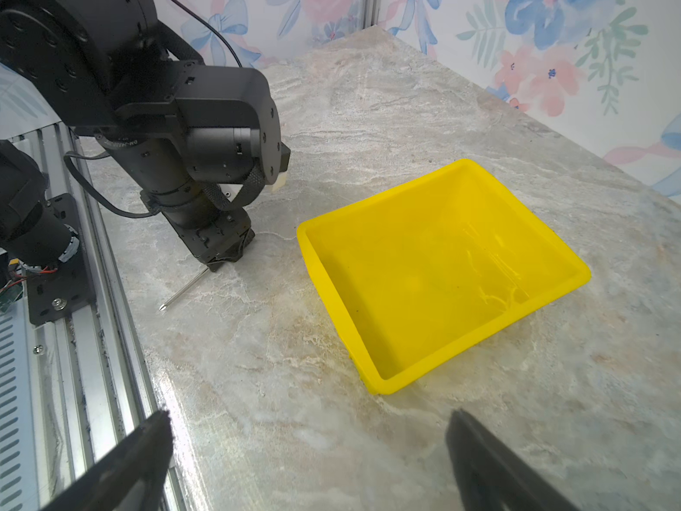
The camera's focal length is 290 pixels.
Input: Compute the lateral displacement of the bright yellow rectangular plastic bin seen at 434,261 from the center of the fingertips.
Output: Right by 15.9 centimetres
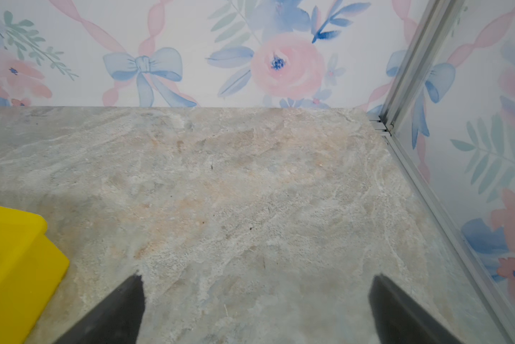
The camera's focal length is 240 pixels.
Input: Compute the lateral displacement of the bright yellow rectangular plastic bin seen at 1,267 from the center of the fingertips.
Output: Left by 20.9 centimetres
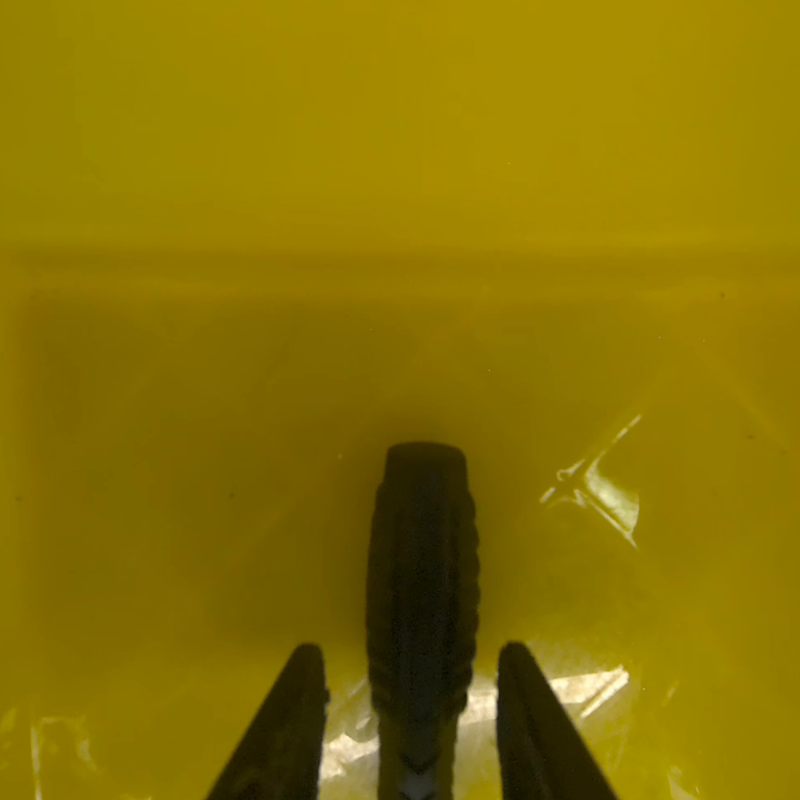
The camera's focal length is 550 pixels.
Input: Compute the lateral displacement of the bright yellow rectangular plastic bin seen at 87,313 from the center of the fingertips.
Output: Left by 5.7 centimetres
